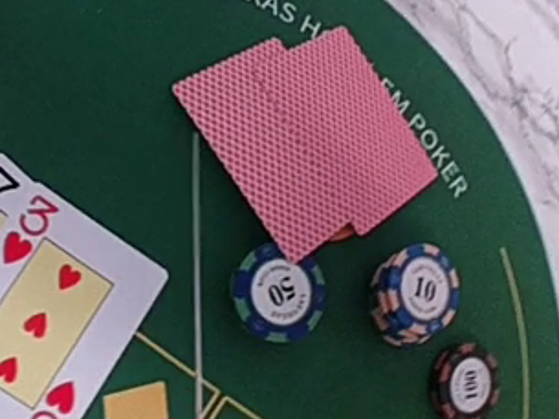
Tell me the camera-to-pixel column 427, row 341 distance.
0.289 metres
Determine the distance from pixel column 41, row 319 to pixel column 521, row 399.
0.243 metres
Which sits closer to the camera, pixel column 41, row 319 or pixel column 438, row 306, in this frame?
pixel column 41, row 319
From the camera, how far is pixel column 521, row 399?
0.311 metres
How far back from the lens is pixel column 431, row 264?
0.278 metres
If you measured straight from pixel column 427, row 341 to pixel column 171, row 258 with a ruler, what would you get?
0.129 metres
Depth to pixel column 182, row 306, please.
0.240 metres
